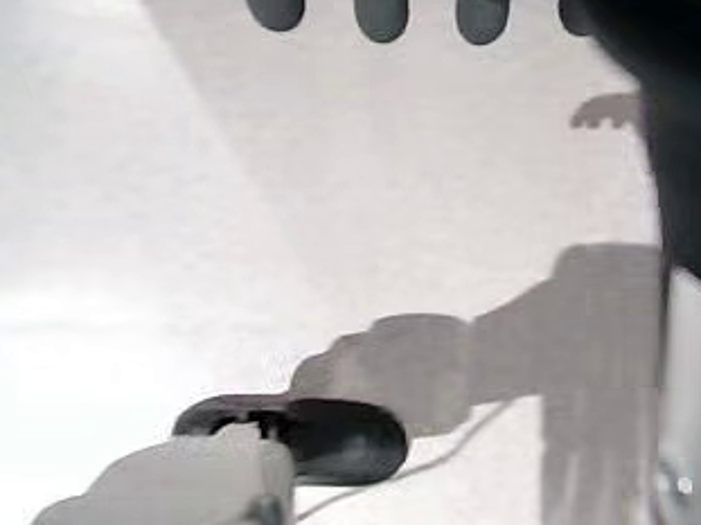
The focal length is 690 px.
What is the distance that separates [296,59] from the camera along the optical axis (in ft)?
2.245

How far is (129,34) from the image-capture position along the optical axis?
2.273ft

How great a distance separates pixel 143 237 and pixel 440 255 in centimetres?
26.6

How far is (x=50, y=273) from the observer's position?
25.15 inches

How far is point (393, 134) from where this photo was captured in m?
0.664

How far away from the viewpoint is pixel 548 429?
0.595 meters

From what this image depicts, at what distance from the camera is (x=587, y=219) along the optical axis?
2.100 ft

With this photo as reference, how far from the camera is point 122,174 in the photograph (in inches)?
25.93

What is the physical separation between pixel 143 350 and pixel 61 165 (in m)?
0.186

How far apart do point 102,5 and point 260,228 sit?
269 mm

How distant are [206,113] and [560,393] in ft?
1.369

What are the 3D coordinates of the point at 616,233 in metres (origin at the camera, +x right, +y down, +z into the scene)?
(0.254, -0.029, 0.635)

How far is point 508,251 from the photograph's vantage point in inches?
24.99

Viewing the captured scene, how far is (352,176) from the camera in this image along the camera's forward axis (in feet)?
2.149

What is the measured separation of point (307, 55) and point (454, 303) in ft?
0.925

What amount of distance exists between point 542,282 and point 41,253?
0.445 m

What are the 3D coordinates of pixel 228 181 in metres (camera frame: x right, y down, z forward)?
(-0.110, -0.076, 0.656)

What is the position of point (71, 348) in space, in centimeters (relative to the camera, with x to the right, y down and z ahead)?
(-23.3, 7.2, 62.3)
